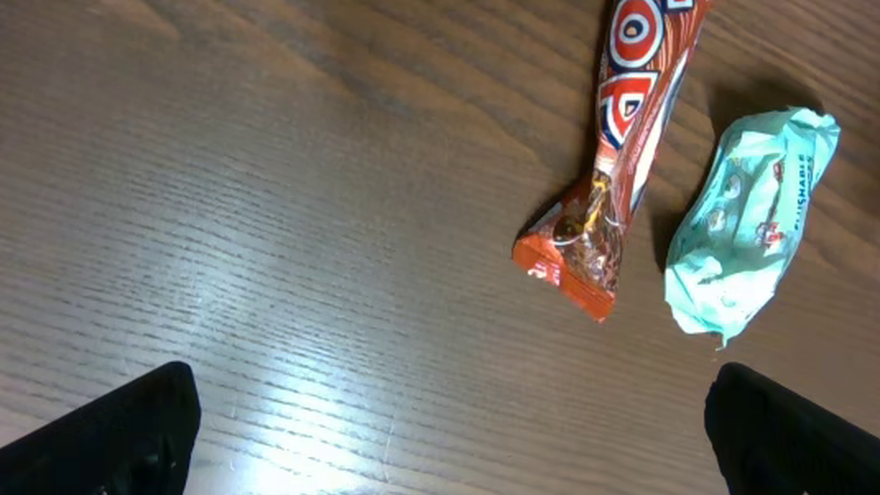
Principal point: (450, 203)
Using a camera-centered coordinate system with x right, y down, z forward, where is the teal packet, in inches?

(5.1, 0.8, 9.6)

